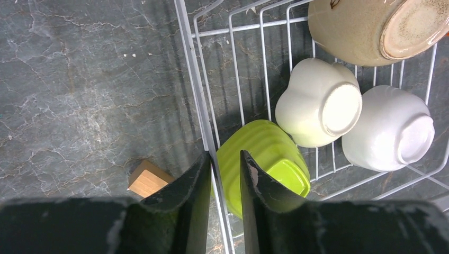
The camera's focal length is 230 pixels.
how far from the white bowl at [387, 142] are the gripper tips right now
(in cm) Answer in JSON.
Answer: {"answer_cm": 20.1}
The lime green bowl at [261, 138] sits on which side of the fingers, left or right? Answer in JSON.
Answer: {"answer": "right"}
What's the along-axis gap between the gripper tips and the lime green bowl at [261, 138]? (in cm) Answer in JSON.
Answer: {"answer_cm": 4.6}
